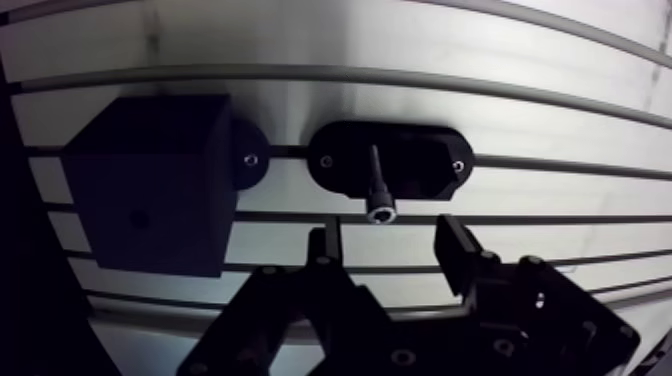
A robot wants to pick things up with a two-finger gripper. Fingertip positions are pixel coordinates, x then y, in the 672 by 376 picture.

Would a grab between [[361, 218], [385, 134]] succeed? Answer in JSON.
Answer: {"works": true}

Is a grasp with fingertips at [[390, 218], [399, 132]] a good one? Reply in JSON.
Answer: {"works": true}

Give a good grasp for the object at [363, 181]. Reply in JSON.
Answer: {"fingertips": [[417, 203], [444, 109]]}

